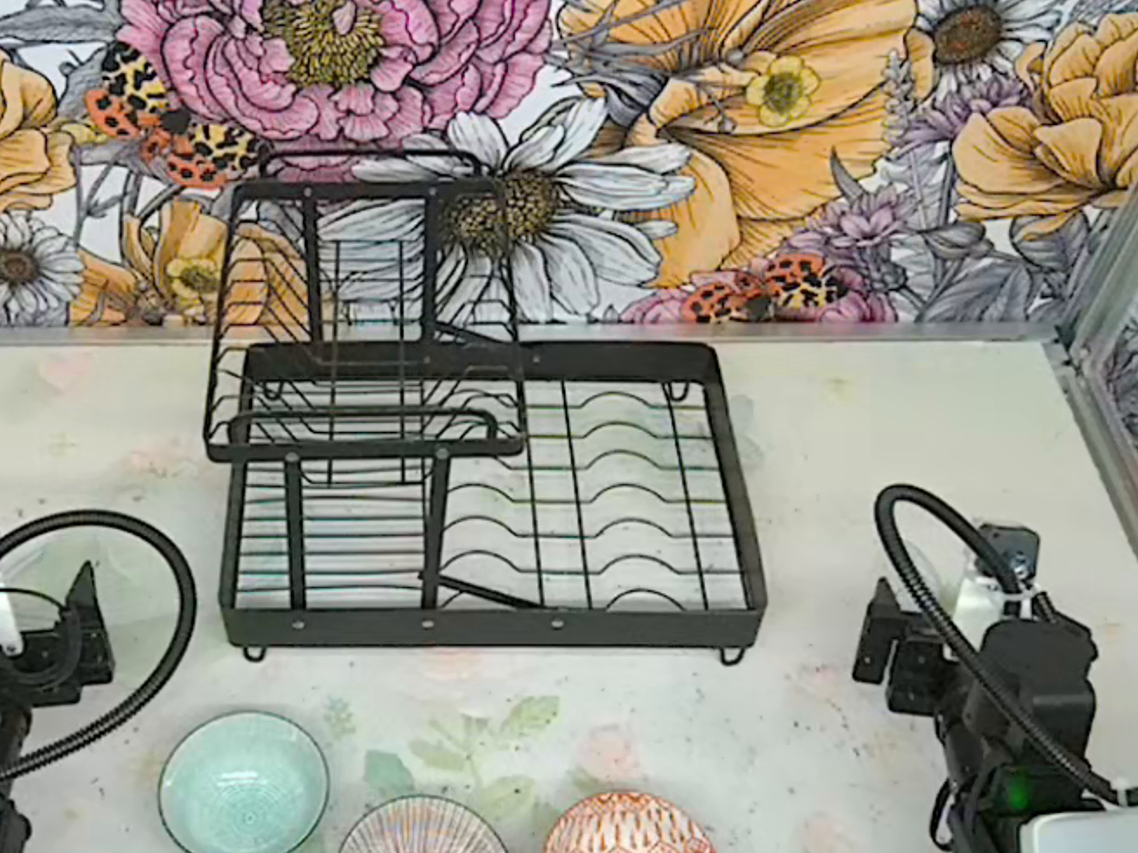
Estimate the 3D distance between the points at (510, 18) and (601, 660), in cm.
50.5
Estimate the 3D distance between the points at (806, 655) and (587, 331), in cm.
40.8
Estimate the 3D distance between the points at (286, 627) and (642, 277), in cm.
50.7
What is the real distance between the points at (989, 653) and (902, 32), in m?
0.538
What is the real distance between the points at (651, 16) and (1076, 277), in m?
0.517
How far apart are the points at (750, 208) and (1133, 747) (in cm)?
59.3
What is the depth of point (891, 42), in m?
1.048
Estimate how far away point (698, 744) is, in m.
0.976
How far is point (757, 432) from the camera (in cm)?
116.9
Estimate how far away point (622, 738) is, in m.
0.979
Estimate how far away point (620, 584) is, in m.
1.050
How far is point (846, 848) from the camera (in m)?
0.916
